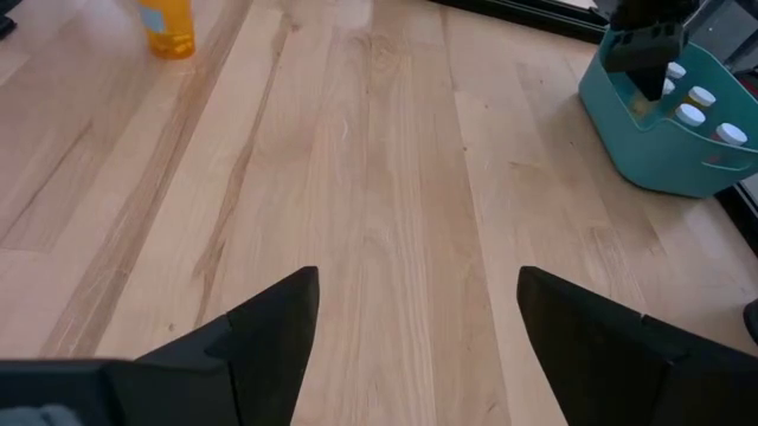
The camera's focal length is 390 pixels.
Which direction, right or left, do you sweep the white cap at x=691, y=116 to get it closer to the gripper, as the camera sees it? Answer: left
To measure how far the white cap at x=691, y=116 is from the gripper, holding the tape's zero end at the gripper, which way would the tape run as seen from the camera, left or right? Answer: right
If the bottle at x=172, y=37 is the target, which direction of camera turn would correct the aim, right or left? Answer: left
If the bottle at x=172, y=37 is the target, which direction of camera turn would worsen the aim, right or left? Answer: right
